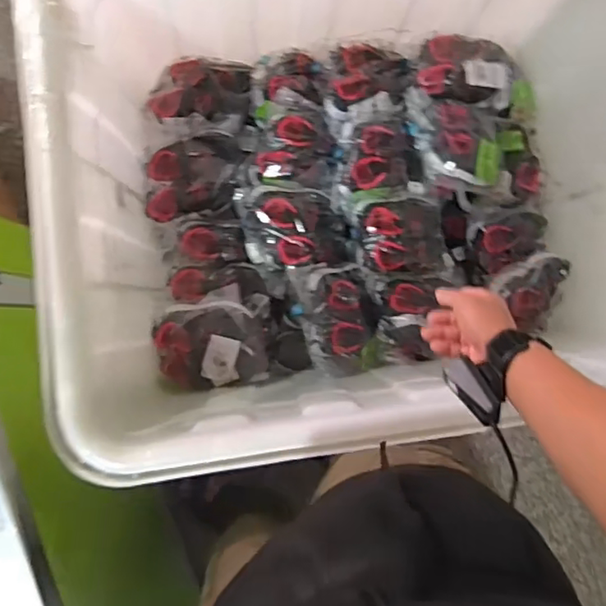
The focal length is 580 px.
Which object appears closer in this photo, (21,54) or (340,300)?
(21,54)

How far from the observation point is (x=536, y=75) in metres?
1.142

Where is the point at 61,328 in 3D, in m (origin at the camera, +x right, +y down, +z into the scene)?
(-0.293, 0.027, 0.739)

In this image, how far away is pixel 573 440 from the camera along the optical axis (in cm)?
46.3

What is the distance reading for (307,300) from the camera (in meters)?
1.052

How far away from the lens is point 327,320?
105.2 centimetres

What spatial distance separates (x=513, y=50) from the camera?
1.150 metres

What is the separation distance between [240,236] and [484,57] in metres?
0.582

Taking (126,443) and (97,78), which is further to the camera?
(97,78)

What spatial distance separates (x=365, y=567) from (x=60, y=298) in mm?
500

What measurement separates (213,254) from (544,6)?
2.550 feet

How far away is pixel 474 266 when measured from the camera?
122.8 cm

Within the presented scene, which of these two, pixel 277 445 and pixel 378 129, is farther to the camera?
pixel 378 129

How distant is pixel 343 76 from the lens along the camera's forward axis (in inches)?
43.02

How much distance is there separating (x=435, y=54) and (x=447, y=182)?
259mm

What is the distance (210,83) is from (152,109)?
0.120 m

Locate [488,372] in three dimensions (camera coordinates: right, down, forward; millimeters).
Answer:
(184, 67, 582)

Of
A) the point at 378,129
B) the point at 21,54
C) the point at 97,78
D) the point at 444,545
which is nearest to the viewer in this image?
the point at 444,545

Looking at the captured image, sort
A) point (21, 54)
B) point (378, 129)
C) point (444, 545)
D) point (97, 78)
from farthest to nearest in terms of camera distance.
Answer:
point (378, 129) → point (97, 78) → point (21, 54) → point (444, 545)

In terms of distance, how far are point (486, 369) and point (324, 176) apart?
608 millimetres

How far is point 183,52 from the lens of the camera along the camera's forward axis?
1067 mm

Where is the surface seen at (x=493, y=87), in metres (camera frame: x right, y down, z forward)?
(0.367, -0.416, 1.068)

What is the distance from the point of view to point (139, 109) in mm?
1095
